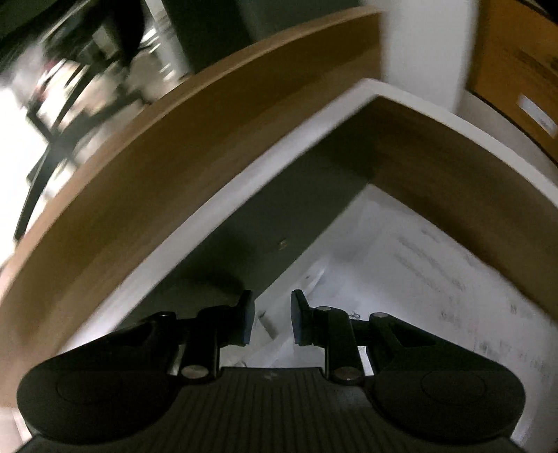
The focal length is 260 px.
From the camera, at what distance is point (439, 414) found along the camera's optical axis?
3.5cm

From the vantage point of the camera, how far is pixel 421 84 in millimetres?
331

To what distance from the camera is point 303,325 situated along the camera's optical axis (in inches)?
4.00

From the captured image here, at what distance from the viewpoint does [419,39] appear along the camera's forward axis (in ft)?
0.858

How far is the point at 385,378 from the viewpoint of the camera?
2.02 inches

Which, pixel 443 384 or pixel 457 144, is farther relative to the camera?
pixel 457 144

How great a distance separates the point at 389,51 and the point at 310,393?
483mm

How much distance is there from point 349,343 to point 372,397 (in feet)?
0.081

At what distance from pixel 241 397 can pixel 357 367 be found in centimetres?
3.1

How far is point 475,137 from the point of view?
0.320 ft

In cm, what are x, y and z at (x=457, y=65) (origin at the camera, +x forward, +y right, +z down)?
(24.6, 26.9, -25.5)

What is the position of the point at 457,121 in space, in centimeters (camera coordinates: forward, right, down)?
(10.5, 9.9, -6.4)

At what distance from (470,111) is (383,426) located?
21.39 inches

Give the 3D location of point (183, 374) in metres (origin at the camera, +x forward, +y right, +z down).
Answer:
(0.054, -0.023, 0.034)

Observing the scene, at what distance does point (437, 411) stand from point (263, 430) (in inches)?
1.42

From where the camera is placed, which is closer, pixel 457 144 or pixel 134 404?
pixel 134 404

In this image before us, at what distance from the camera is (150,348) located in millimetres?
62

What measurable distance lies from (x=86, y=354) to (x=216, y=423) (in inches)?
1.70

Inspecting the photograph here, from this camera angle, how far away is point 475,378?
4.3 cm

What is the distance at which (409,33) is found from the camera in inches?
10.45
